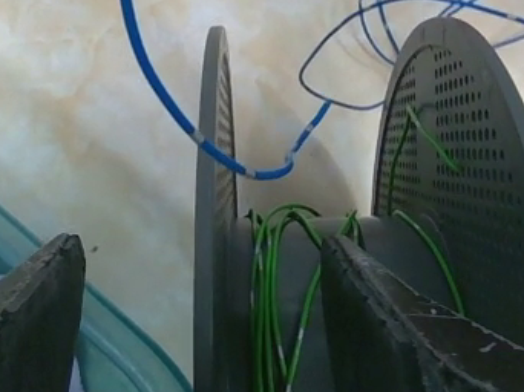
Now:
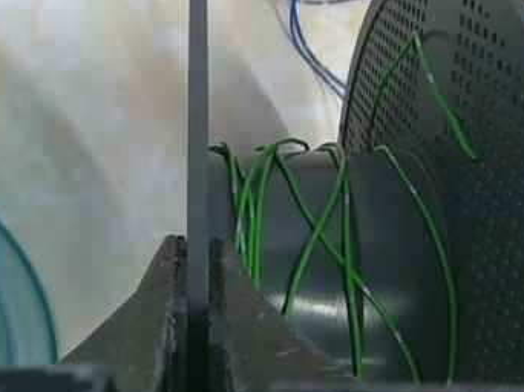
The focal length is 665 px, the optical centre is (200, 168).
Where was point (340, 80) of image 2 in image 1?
hidden
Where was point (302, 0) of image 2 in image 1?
hidden
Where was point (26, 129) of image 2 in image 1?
[158, 232]
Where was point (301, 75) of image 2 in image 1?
hidden
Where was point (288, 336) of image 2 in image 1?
on the gripper
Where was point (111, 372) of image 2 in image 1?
on the gripper
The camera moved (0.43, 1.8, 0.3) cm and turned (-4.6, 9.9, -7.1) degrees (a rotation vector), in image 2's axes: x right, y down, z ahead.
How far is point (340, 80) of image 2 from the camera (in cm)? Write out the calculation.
In image 1: hidden, so can't triangulate
Depth ≈ 32.6 cm
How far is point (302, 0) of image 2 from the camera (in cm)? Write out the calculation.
In image 1: hidden, so can't triangulate
Depth ≈ 32.7 cm
